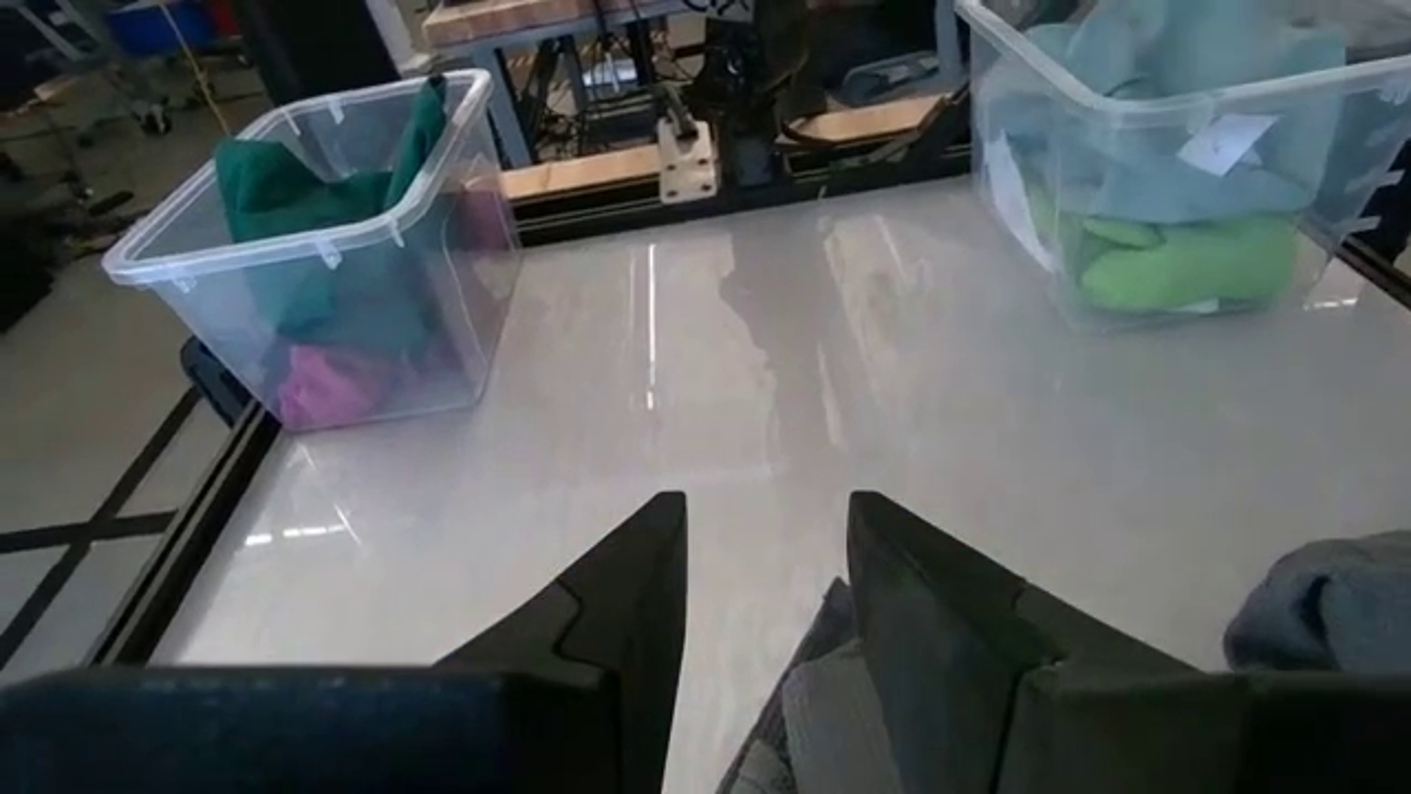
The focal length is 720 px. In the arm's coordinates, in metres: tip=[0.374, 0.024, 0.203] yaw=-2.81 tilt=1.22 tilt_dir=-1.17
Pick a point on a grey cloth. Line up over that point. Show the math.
Grey cloth: at (1326, 616)
Where the gripper would land: below the image
Gap right in the image ≈ 0.149 m
Gap up in the image ≈ 0.047 m
Image right, in the arm's axes = (cos(yaw), sin(yaw)) = (cos(-2.81), sin(-2.81)) = (-0.946, -0.326)
Image up, in the arm's axes = (-sin(yaw), cos(yaw)) = (0.326, -0.946)
Move = gap right × image right + gap up × image up = 0.149 × (-0.946, -0.326) + 0.047 × (0.326, -0.946) = (-0.126, -0.093) m
New position = tip + move = (0.374, 0.024) + (-0.126, -0.093) = (0.248, -0.069) m
Length of the move = √((-0.126)² + (-0.093)²) = 0.157 m
Lined up already (within 0.02 m)? 0.157 ≥ 0.02, so no
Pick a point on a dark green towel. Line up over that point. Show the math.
Dark green towel: at (356, 307)
Where the gripper would land: below the image
Gap right in the image ≈ -0.246 m
Gap up in the image ≈ 0.287 m
Image right, in the arm's axes = (cos(yaw), sin(yaw)) = (cos(-2.81), sin(-2.81)) = (-0.946, -0.326)
Image up, in the arm's axes = (-sin(yaw), cos(yaw)) = (0.326, -0.946)
Move = gap right × image right + gap up × image up = -0.246 × (-0.946, -0.326) + 0.287 × (0.326, -0.946) = (0.326, -0.191) m
New position = tip + move = (0.374, 0.024) + (0.326, -0.191) = (0.700, -0.167) m
Length of the move = √(0.326² + (-0.191)²) = 0.378 m
Lined up already (within 0.02 m)? 0.378 ≥ 0.02, so no
